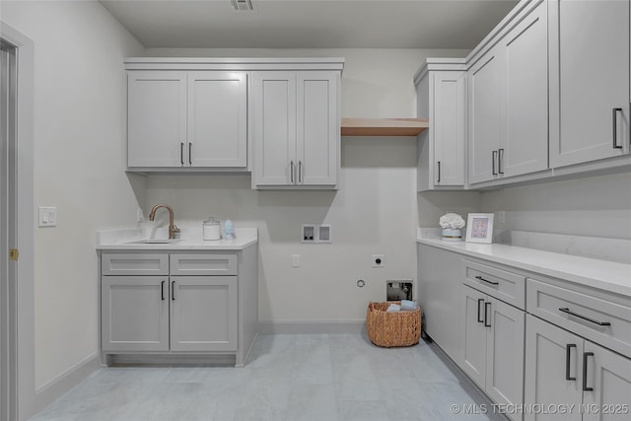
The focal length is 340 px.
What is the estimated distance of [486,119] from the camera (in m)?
2.48

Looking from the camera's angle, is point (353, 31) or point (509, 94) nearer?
point (509, 94)

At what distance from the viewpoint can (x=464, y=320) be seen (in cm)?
218

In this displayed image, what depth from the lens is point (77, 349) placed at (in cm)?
226

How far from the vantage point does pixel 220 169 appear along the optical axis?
9.39ft

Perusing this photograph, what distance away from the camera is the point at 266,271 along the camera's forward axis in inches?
126

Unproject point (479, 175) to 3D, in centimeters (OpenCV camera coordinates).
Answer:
(125, -26, 261)

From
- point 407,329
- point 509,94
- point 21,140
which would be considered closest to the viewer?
point 21,140

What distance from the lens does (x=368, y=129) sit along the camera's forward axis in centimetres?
295

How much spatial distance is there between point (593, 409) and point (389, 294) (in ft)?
6.73

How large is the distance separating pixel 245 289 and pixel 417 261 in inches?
63.7

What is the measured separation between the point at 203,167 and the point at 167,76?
80 centimetres

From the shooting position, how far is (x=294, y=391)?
2.16 metres

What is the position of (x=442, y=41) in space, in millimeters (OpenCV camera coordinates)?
(1147, -1527, 3096)

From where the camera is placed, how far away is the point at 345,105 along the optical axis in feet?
10.6

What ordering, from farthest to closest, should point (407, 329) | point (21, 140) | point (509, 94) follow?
point (407, 329) > point (509, 94) > point (21, 140)

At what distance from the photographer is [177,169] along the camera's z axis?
2.87 m

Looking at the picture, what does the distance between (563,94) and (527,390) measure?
145 centimetres

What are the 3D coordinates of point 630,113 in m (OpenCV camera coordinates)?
(1.27, -0.39, 1.38)

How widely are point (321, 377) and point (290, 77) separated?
231 cm

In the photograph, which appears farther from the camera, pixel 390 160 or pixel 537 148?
pixel 390 160

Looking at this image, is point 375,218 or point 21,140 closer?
point 21,140

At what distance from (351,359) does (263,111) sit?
6.86 feet
